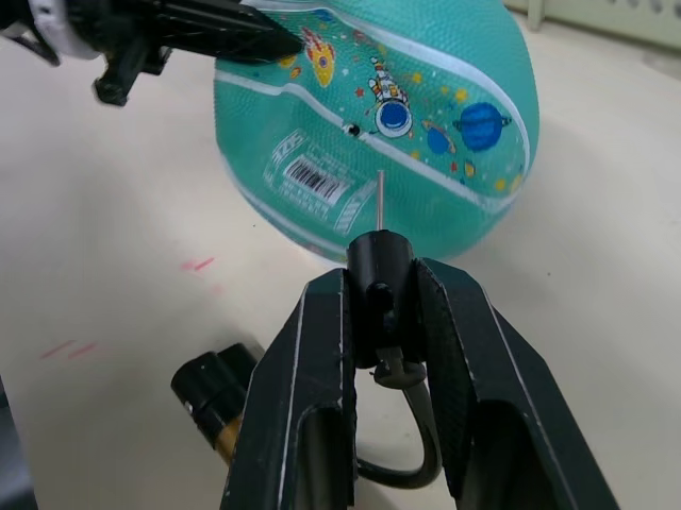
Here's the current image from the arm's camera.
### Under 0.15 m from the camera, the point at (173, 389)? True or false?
false

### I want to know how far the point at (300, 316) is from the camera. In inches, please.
about 3.0 in

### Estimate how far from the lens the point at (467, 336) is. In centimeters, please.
about 6.7 cm

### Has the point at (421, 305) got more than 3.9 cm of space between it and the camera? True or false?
true

